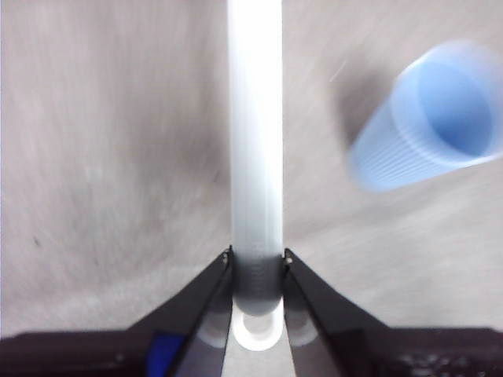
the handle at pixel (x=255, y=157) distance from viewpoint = 11 centimeters
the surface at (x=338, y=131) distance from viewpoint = 35 centimeters
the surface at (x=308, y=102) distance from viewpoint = 35 centimeters
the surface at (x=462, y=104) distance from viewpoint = 27 centimeters
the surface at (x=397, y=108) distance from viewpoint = 24 centimeters
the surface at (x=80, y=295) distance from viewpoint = 27 centimeters
